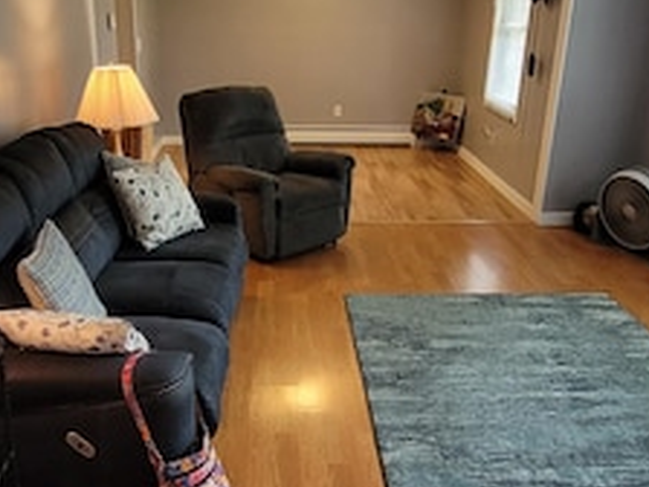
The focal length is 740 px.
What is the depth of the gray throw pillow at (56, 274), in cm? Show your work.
Edge pixels: (46, 220), (103, 317)
Actual size ~ 34.3 cm
Apparent size = sqrt((103 - 46)**2 + (317 - 220)**2) = 113 px
Distance from the camera = focal length * actual size / apparent size = 740 * 34.3 / 113 = 224.6 cm
